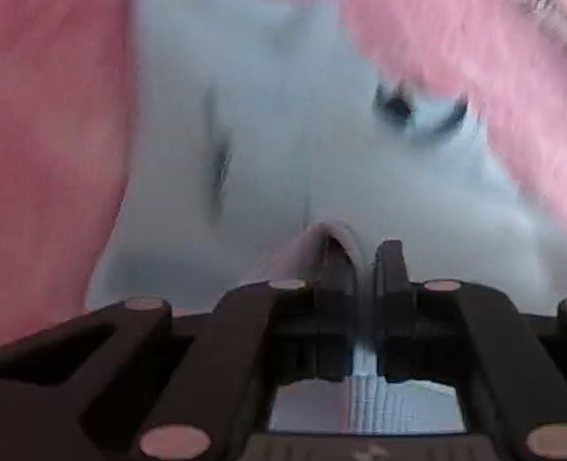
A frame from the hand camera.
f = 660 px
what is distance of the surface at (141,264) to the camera about 27.8 centimeters
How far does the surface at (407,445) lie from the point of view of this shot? about 6.5 centimeters
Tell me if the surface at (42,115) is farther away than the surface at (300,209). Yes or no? no
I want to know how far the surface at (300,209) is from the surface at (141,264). about 10.9 centimeters
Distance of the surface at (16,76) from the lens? about 27.9 centimeters
